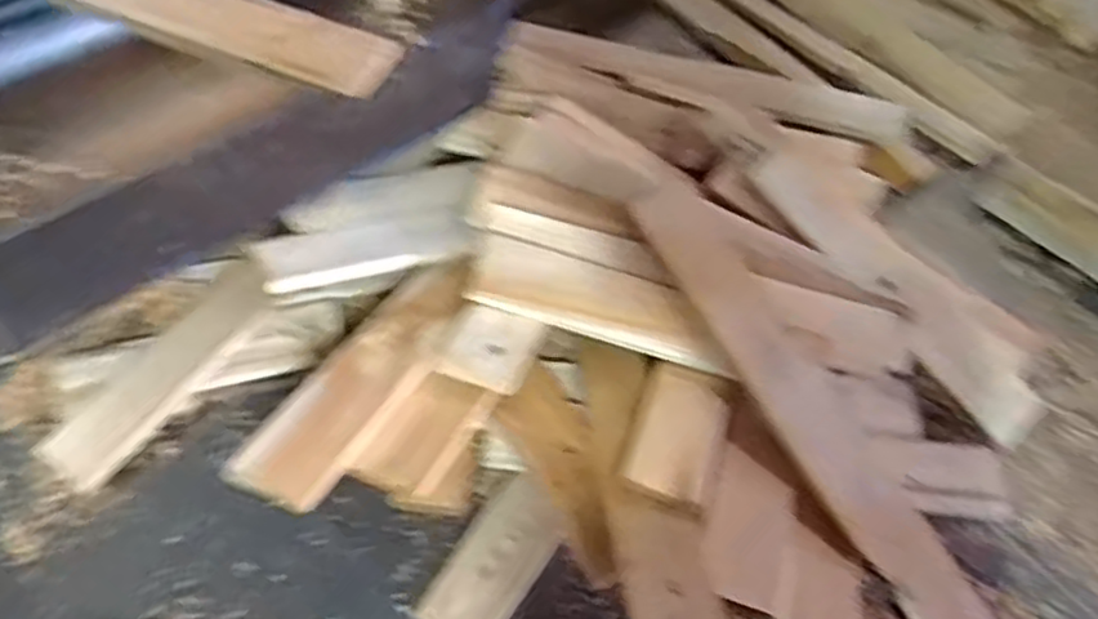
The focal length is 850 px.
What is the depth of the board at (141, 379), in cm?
83.2
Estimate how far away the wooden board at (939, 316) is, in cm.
87.9
